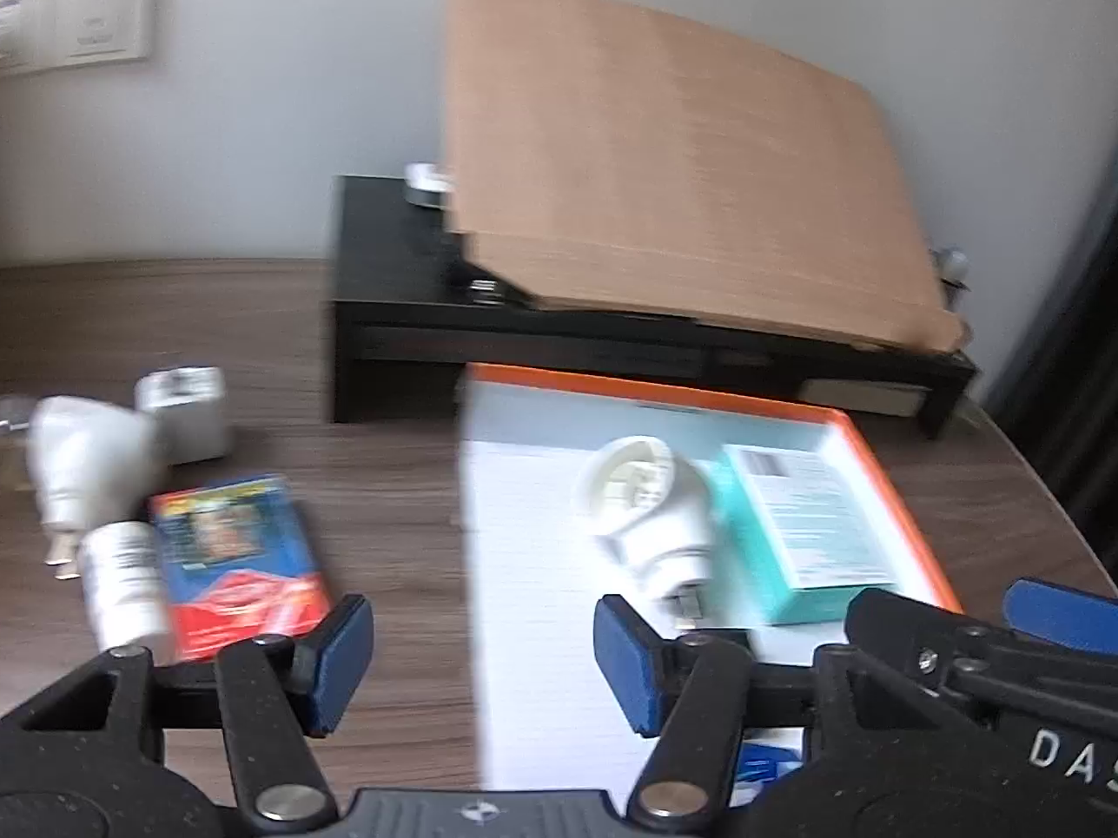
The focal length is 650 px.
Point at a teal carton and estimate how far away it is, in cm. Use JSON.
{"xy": [798, 532], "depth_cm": 29.1}
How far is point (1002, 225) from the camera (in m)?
0.559
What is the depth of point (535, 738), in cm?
23.0
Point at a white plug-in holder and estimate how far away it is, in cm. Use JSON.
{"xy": [644, 497], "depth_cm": 27.2}
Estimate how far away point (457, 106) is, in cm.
33.1
